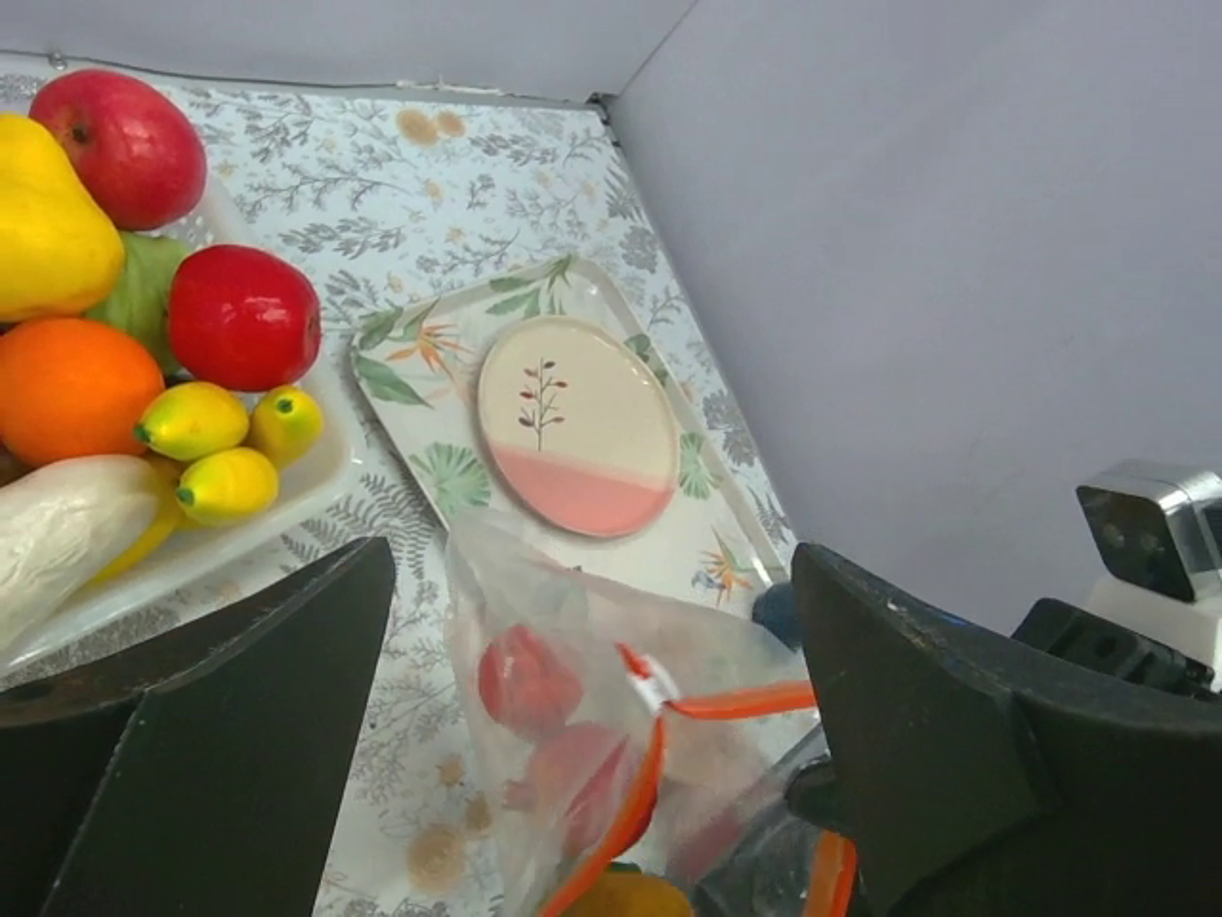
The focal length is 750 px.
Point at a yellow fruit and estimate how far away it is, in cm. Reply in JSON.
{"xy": [62, 247], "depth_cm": 32.1}
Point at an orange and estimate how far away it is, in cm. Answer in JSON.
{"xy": [79, 381], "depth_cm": 33.3}
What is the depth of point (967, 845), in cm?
7.9
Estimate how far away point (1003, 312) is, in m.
0.66
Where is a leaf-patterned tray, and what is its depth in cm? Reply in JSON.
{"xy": [707, 553], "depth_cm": 71.9}
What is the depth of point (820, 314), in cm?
77.8
